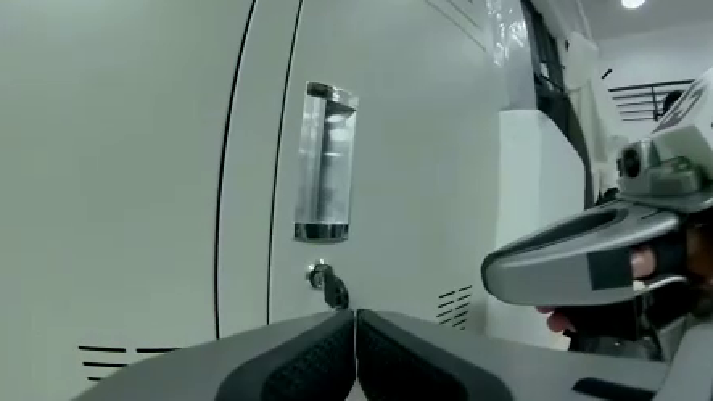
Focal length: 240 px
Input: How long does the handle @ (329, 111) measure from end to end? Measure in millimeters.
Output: 108mm
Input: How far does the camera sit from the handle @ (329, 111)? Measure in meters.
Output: 0.163m
